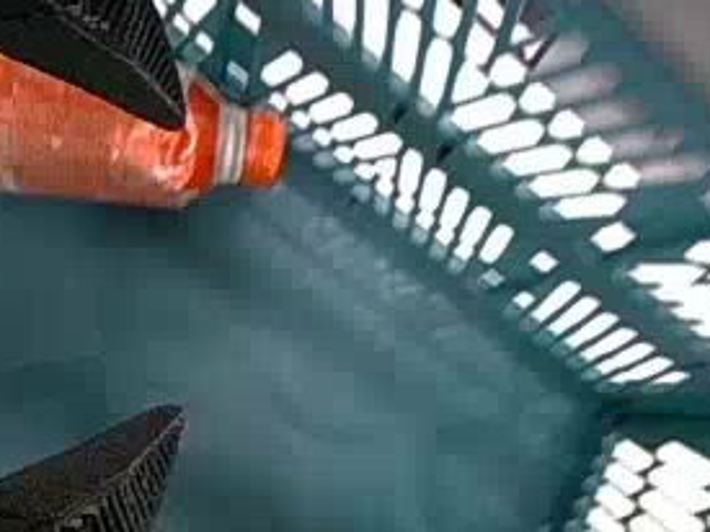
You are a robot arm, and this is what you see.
### Depth estimate for the surface at x=605, y=91, please. Give it in m.
0.160

### does the surface at x=6, y=378 exceed 0.13 metres in distance from the camera
Yes or no?
yes

### Give me the range from the camera to the surface at x=393, y=515. Give it in m.
0.303

### I want to know how far the surface at x=280, y=246 is from the camera. Give it in m.
0.313

### Estimate how far from the lens the surface at x=135, y=236 is. Give it in m.
0.293

